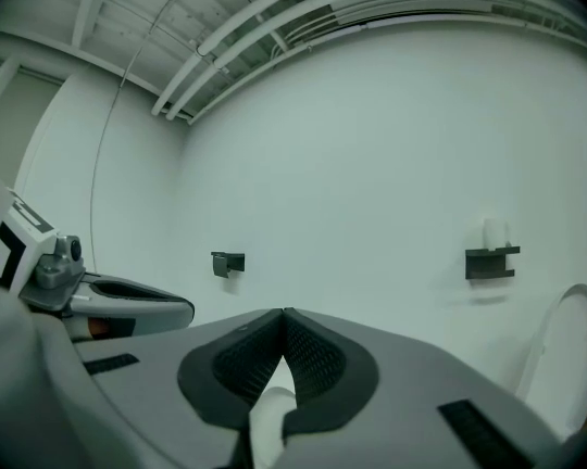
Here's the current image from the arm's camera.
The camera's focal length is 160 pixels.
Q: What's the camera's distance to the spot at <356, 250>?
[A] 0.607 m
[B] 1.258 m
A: [A] 0.607 m
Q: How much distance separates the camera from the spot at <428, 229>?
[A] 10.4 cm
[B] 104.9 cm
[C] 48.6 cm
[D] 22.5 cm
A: [C] 48.6 cm
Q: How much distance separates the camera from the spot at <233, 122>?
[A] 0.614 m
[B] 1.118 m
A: [B] 1.118 m
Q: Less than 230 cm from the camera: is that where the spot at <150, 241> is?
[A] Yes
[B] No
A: [A] Yes
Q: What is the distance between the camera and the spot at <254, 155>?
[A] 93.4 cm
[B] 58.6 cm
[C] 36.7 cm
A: [A] 93.4 cm
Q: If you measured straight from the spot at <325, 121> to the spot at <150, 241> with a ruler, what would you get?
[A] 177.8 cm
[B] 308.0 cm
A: [A] 177.8 cm
